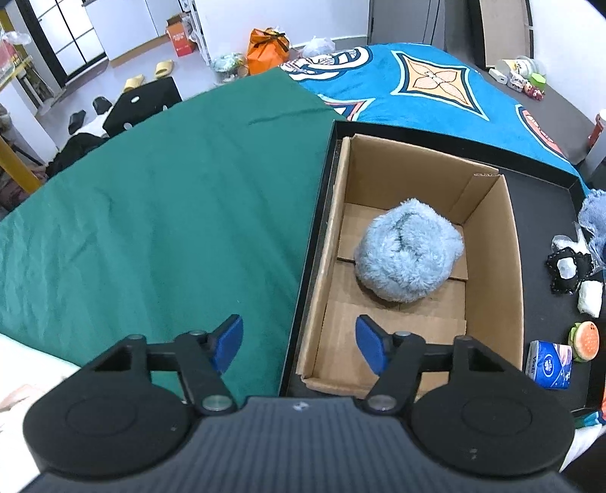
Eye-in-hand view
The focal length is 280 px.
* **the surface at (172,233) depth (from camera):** 11.8 in
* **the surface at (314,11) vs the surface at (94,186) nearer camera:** the surface at (94,186)
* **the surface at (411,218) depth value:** 7.9 in
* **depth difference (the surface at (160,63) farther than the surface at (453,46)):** 30.0 in
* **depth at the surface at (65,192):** 14.1 in
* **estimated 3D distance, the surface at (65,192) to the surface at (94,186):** 3.3 in
